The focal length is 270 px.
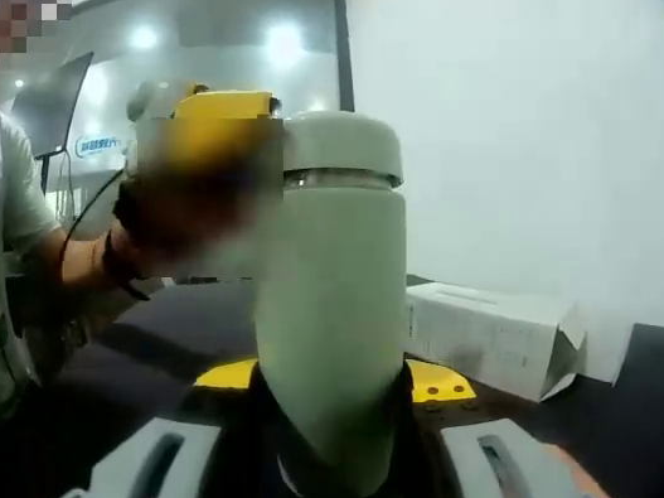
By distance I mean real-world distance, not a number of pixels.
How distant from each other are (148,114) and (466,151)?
1.888 ft

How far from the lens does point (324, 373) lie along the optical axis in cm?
7.9

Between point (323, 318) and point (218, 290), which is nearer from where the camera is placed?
point (323, 318)

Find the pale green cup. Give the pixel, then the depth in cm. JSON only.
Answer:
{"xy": [329, 317], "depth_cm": 7.7}

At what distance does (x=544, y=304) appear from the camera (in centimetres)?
17.2

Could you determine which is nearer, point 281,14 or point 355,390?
point 355,390

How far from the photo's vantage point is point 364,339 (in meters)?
0.080

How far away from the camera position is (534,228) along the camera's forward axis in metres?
0.365

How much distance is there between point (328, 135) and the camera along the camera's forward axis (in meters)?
0.074

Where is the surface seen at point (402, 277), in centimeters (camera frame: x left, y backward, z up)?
(-2.4, -8.9, -1.0)

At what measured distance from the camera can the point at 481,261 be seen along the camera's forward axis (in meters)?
0.494

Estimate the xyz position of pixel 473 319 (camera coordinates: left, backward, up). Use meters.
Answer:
(-0.118, -0.196, -0.060)

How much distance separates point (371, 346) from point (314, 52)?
1319mm

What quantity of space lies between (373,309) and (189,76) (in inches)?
47.89

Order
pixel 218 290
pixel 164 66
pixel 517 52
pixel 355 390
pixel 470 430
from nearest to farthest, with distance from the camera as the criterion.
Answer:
pixel 470 430, pixel 355 390, pixel 517 52, pixel 218 290, pixel 164 66

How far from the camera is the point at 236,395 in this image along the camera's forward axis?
7.8cm

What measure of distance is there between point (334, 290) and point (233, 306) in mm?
438

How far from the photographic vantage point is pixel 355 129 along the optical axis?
7.5cm
